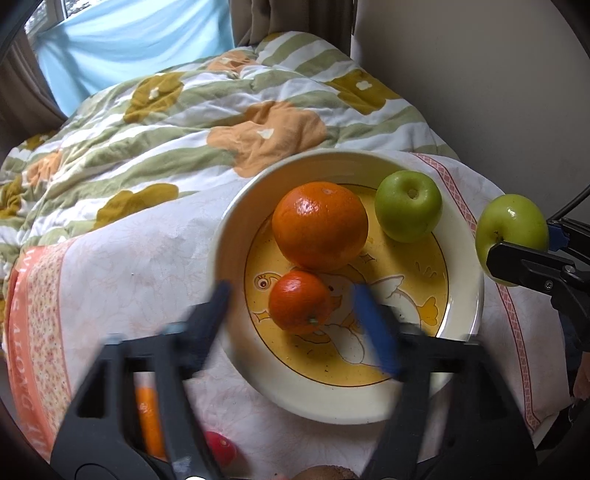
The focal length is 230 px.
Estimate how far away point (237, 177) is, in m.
0.438
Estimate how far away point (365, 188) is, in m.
0.193
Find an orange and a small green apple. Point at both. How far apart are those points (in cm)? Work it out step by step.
Orange: at (320, 222), depth ≈ 12.5 cm
Small green apple: at (408, 200), depth ≈ 13.7 cm
Offset in the image plane ≈ 6.4 cm
Depth offset = 13.7 − 12.5 = 1.2 cm
Total distance = √(offset in the image plane² + depth offset²) = √(6.4² + 1.2²) = 6.5 cm
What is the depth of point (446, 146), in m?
0.460
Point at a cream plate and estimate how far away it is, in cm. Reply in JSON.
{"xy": [322, 375], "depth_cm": 12.3}
